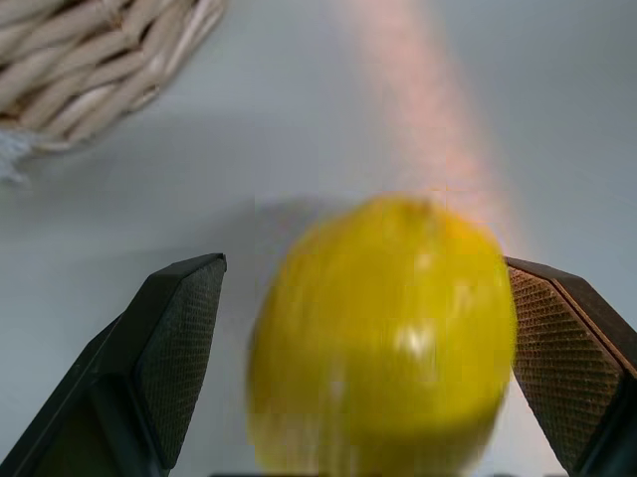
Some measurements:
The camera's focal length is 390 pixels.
Does the fruit at 383,337 fall at a range of less than 0.027 m from the camera?
no
How far is point 149,447 from me, looking through this camera, in metres? A rough figure will do.
approximately 0.06 m
Give the depth of point 331,64 relative to the camera. Give it in metres. A rough figure will do.
approximately 0.13 m
Is point 493,198 more distant from the camera than 0.26 m?
no
